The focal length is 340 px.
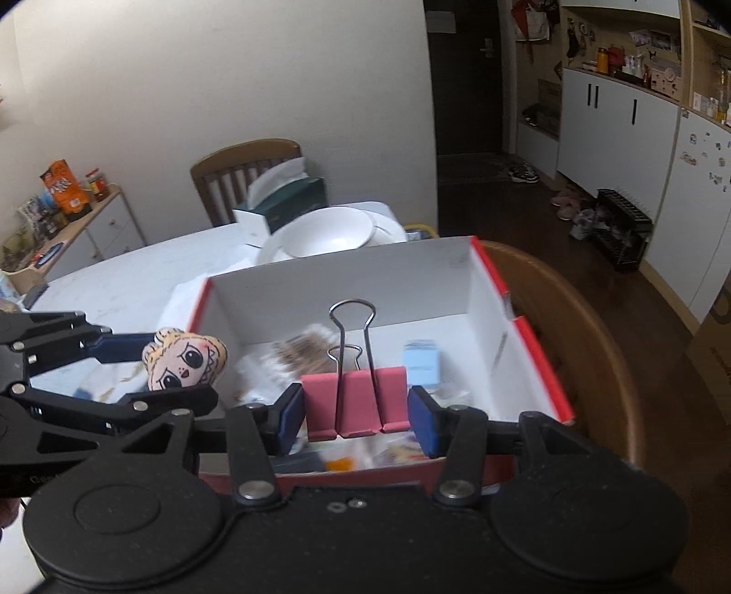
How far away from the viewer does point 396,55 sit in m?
0.944

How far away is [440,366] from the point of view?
34.7cm

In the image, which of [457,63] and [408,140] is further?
[457,63]

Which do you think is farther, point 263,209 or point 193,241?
point 193,241

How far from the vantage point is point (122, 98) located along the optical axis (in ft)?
2.850

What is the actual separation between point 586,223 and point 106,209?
247.5cm

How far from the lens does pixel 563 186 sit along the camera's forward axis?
82.61 inches

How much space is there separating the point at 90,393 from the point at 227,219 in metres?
1.057

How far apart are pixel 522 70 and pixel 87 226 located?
3085mm

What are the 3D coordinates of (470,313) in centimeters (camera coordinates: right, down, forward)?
(12.8, 0.1, 37.6)

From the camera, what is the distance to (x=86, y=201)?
95.2 centimetres

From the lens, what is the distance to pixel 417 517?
5.0 cm

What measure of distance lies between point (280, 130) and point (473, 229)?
128.0 centimetres

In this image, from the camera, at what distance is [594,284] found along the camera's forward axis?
1.452 metres

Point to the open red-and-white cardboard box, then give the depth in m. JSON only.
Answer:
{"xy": [530, 347], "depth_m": 0.221}

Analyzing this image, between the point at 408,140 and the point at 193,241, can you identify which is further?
the point at 408,140

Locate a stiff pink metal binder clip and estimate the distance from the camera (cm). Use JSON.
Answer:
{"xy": [354, 398], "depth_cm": 14.1}

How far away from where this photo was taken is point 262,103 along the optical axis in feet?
3.346

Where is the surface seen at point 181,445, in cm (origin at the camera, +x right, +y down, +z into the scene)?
(-4.2, 3.2, 7.0)
